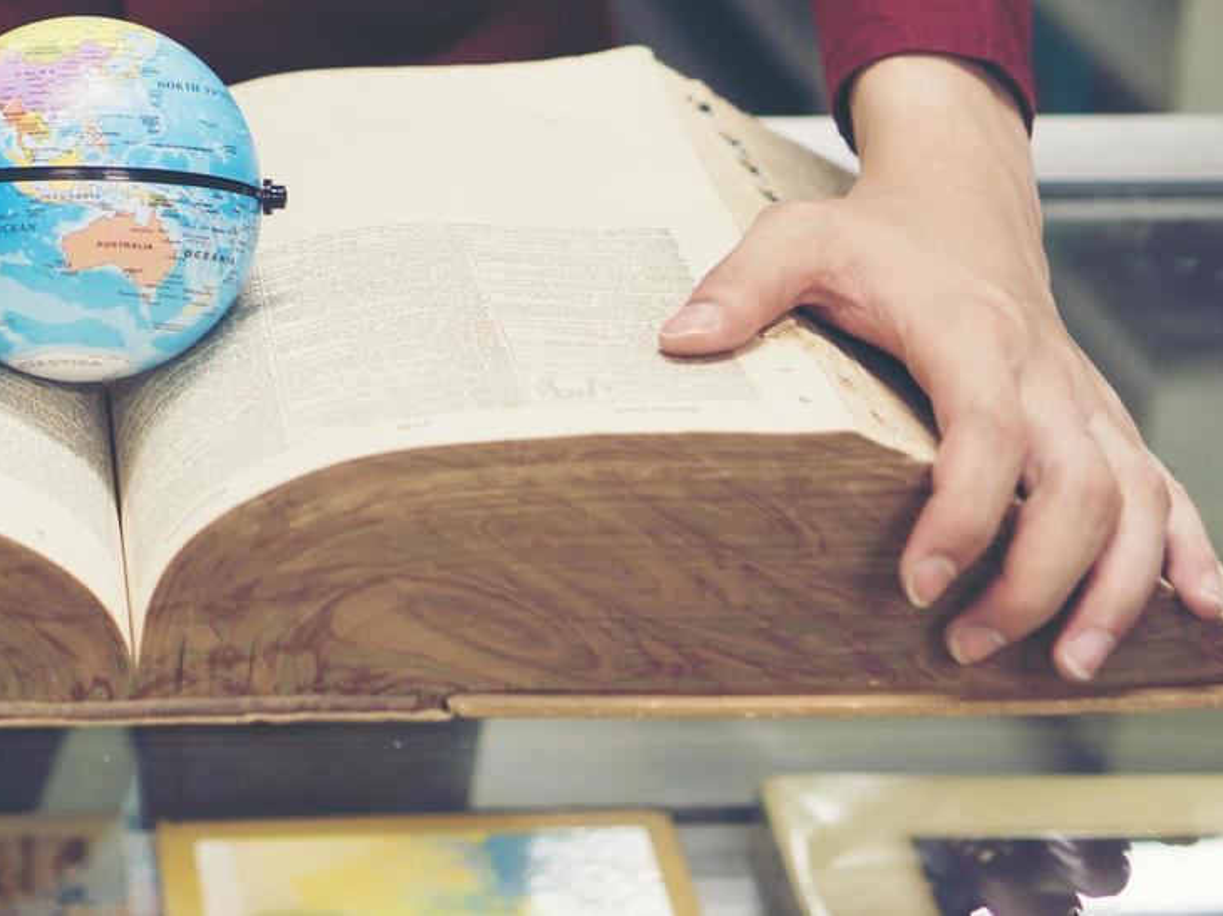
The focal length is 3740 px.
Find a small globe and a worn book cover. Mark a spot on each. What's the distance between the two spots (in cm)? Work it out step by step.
Small globe: pixel (72, 218), depth ~ 89.6 cm
Worn book cover: pixel (175, 498), depth ~ 86.6 cm
Difference across the image ~ 6.8 cm
Depth difference = 89.6 - 86.6 = 3.0 cm
Distance = sqrt(difference across the image**2 + depth difference**2) = sqrt(6.8**2 + 3.0**2) = 7.4 cm
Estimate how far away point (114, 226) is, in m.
0.894
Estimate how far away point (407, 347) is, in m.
0.890
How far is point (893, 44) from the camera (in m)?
0.991
